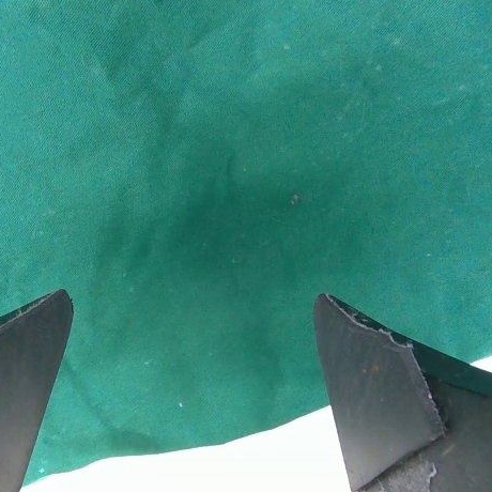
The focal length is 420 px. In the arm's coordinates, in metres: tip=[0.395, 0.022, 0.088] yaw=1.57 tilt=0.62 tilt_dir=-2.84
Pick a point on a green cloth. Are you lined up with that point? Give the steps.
Green cloth: pixel (198, 162)
Spot straight below the gripper: (219, 258)
Gap right in the image ≈ -0.010 m
Gap up in the image ≈ 0.045 m
Image right, in the arm's axes = (cos(yaw), sin(yaw)) = (cos(1.57), sin(1.57)) = (0.001, 1.000)
Image up, in the arm's axes = (-sin(yaw), cos(yaw)) = (-1.000, 0.001)
Move = gap right × image right + gap up × image up = -0.010 × (0.001, 1.000) + 0.045 × (-1.000, 0.001) = (-0.045, -0.010) m
Goal = tip + move = (0.395, 0.022) + (-0.045, -0.010) = (0.350, 0.012) m
Distance to move = √((-0.045)² + (-0.010)²) = 0.046 m
Lined up (within 0.02 m)? 0.046 ≥ 0.02, so no
